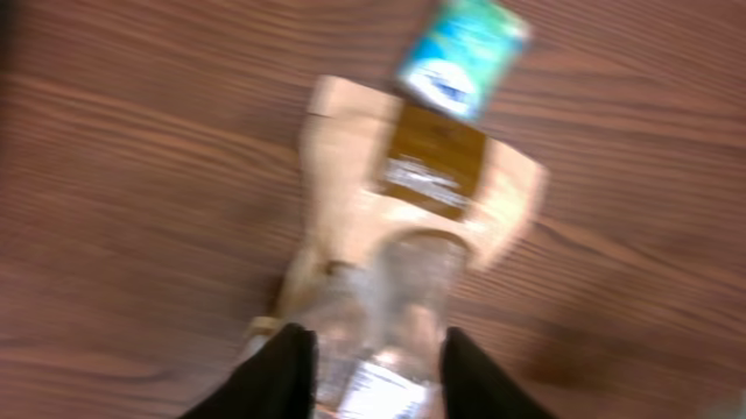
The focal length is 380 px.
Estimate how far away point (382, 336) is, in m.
0.230
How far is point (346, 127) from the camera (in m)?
0.222
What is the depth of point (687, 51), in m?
0.277
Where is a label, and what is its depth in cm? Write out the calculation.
Position in the image: (428, 172)
Opposite edges: (388, 146), (479, 179)
Size in pixels = sqrt((479 - 388)^2 + (179 - 146)^2) = 97 px
Physical size ≈ 5.9 cm
Depth = focal length * physical size / size in pixels = 380 * 5.9 / 97 = 23.1 cm
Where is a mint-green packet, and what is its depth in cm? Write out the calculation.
Position in the image: (470, 45)
Opposite edges: (428, 30), (499, 77)
Size in pixels = sqrt((499 - 428)^2 + (77 - 30)^2) = 85 px
Physical size ≈ 5.2 cm
Depth = focal length * physical size / size in pixels = 380 * 5.2 / 85 = 23.2 cm
